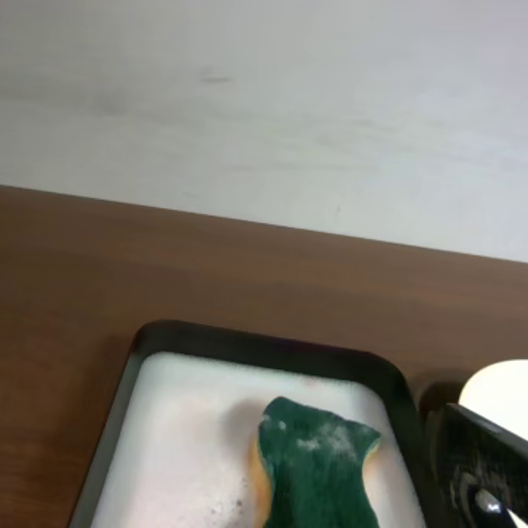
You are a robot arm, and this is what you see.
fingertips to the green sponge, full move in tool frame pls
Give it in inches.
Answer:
Right by 2.4 inches, down by 5.3 inches, forward by 4.8 inches.
